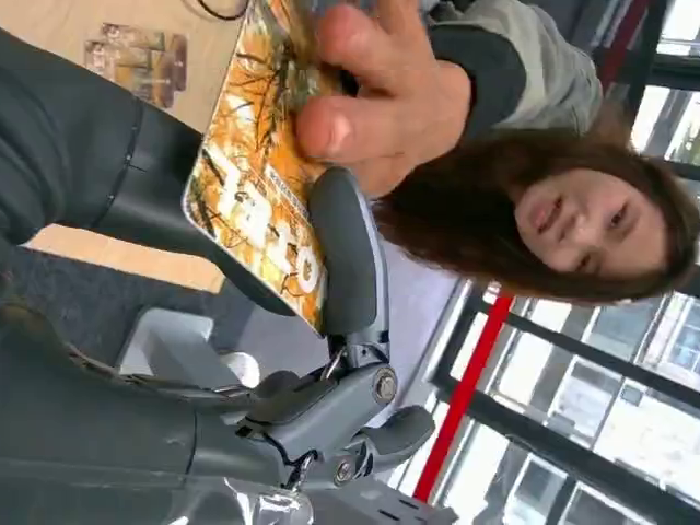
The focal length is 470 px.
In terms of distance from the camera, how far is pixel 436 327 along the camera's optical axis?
3.561 m

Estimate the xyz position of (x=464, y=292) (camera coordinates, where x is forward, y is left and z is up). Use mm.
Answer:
(3619, -874, -231)

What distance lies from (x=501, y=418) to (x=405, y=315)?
1.019 m

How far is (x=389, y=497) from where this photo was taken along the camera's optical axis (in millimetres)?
1085

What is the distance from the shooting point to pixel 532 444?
3.041 meters

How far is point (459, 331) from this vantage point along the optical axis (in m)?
3.678

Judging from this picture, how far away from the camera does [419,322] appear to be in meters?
3.275

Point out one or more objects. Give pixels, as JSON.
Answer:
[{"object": "card", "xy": [266, 186]}]

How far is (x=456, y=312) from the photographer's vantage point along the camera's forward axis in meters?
3.632

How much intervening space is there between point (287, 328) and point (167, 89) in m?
1.665

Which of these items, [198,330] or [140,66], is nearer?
[140,66]

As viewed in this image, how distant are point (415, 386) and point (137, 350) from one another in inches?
98.40

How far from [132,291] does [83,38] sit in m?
1.113

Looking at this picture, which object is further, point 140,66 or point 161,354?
point 161,354

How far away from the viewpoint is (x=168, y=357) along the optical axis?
1.406m

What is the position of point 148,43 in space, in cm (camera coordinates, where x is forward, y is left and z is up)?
(45.8, 19.6, 21.3)

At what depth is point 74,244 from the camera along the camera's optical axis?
1.539 feet
